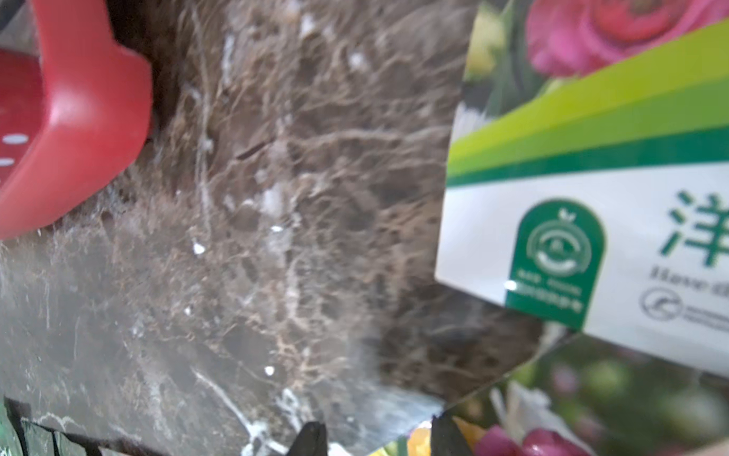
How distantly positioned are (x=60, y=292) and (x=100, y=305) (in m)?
0.07

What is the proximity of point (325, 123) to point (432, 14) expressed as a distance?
4.0 cm

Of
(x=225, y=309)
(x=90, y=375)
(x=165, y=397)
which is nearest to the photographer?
(x=225, y=309)

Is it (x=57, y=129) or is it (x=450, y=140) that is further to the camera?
(x=57, y=129)

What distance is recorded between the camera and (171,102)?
0.15 metres

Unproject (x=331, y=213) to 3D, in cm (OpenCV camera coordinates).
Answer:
(-1.0, -0.4, 10.9)

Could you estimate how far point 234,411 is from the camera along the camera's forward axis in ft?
0.51

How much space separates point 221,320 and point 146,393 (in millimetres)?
94

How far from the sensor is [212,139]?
0.14 m

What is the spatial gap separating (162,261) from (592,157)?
178mm

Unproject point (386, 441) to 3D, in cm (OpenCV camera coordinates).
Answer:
(0.7, 6.1, 10.8)

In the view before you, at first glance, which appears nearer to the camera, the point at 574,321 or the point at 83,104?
the point at 574,321

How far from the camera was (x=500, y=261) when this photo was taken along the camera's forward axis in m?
0.08

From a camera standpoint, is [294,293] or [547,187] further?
[294,293]

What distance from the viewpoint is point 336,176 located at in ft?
0.35

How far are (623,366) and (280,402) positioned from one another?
11.3 cm

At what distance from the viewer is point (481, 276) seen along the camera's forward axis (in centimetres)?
8.4

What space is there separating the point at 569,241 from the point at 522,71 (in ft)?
0.11

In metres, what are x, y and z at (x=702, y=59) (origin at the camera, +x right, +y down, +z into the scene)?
(0.051, -0.024, 0.052)

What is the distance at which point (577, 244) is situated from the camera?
0.216 ft

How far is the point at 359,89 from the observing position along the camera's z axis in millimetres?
99

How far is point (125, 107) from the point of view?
0.12m

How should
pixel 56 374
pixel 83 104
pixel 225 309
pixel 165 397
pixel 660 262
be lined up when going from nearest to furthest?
pixel 660 262 → pixel 83 104 → pixel 225 309 → pixel 165 397 → pixel 56 374
